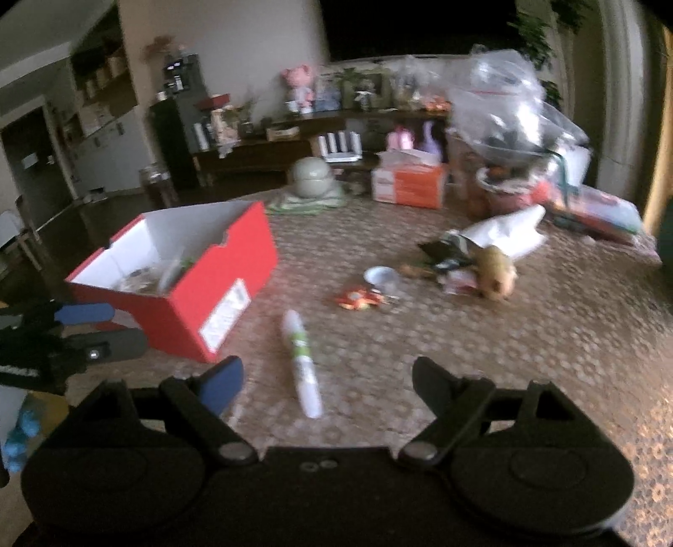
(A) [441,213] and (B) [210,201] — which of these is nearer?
(A) [441,213]

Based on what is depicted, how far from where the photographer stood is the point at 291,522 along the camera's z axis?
38mm

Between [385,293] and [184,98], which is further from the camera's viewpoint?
[184,98]

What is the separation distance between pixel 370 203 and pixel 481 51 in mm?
1462

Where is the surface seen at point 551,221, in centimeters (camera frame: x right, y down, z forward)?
(40.4, -12.0, 46.0)

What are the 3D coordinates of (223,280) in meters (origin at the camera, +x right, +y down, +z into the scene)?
(-0.125, -0.008, 0.352)

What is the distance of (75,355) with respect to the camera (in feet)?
0.412

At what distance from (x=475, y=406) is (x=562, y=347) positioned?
0.971 feet

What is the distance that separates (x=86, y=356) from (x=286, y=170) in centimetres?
212.3

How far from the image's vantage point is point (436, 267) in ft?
1.196

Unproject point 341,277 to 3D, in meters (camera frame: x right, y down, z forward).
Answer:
(0.016, -0.014, 0.429)

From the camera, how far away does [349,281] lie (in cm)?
41.9

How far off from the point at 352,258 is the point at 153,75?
10.372 feet

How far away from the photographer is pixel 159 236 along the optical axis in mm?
526

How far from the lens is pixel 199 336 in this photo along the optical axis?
31.6 cm

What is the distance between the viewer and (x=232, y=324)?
0.376 metres

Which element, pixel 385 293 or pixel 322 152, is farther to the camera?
pixel 322 152

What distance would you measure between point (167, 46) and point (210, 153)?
1.227m

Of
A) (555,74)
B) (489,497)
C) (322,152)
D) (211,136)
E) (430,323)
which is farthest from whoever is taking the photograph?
(211,136)

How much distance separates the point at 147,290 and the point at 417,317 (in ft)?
1.266

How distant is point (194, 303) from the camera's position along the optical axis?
0.306 meters

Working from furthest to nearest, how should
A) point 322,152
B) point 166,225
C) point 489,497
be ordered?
point 322,152 > point 166,225 > point 489,497

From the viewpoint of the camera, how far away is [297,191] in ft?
2.063
